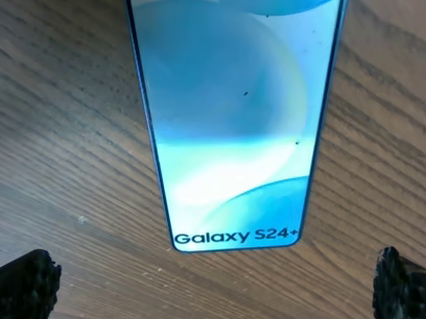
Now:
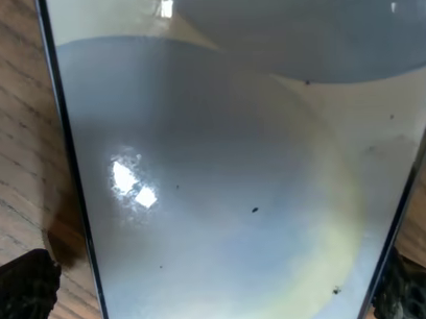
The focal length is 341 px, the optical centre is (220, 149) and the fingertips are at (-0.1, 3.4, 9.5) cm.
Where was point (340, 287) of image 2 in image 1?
[299, 140]
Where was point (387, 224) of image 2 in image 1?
[321, 95]
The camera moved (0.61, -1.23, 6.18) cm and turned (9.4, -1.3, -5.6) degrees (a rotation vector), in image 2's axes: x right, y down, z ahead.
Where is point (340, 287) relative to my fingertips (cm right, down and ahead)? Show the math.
Same point in image 1: (299, 140)
Lens distortion: small
Without the rotation = (299, 140) rotated by (-9.4, 1.3, 5.6) degrees = (306, 205)
Parallax in y = 205 - 287 = -82 px
Pixels from centre = 205 - 149 = 56 px
Depth = (focal length · move down - pixels from centre · move ahead) / parallax = (341 · (-1.23) - 56 · 6.18) / (-82) = (-419.43 - 346.08) / (-82) = -765.51 / (-82) = 9.3 cm
Right of the camera = (x - centre x) · depth / focal length = (340 - 220) · 9.3 / 341 = 3.3 cm
Down from the camera = (y - centre y) · depth / focal length = (287 - 149) · 9.3 / 341 = 3.8 cm
Offset = (right, down, depth) - fingertips = (3.3, 3.8, 9.3) - (-0.1, 3.4, 9.5) = (3.4, 0.4, -0.2) cm
Between the fingers? maybe
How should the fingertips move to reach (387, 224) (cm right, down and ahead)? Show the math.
Same point in image 1: (321, 95)
Lens distortion: small
Without the rotation = (321, 95) rotated by (-9.4, 1.3, 5.6) degrees = (330, 162)
Parallax in y = 162 - 224 = -62 px
Pixels from centre = 162 - 149 = 13 px
Depth = (focal length · move down - pixels from centre · move ahead) / parallax = (341 · (-1.23) - 13 · 6.18) / (-62) = (-419.43 - 80.34) / (-62) = -499.77 / (-62) = 8.1 cm
Right of the camera = (x - centre x) · depth / focal length = (387 - 220) · 8.1 / 341 = 4.0 cm
Down from the camera = (y - centre y) · depth / focal length = (224 - 149) · 8.1 / 341 = 1.8 cm
Offset = (right, down, depth) - fingertips = (4.0, 1.8, 8.1) - (-0.1, 3.4, 9.5) = (4.1, -1.6, -1.4) cm
Between the fingers? no
